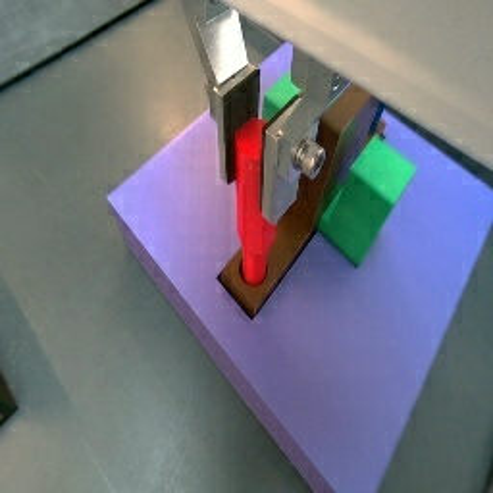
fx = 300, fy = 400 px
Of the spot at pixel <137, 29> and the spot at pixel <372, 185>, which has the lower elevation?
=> The spot at pixel <137, 29>
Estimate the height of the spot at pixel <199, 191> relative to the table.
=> Approx. 5 cm
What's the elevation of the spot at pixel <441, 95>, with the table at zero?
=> Approx. 20 cm
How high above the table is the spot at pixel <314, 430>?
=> Approx. 5 cm
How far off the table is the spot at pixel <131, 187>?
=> Approx. 5 cm
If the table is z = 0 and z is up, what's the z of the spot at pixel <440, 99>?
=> Approx. 20 cm
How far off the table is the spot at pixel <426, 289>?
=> Approx. 5 cm
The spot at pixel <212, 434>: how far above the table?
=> Approx. 0 cm
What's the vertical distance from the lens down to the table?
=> Approx. 24 cm
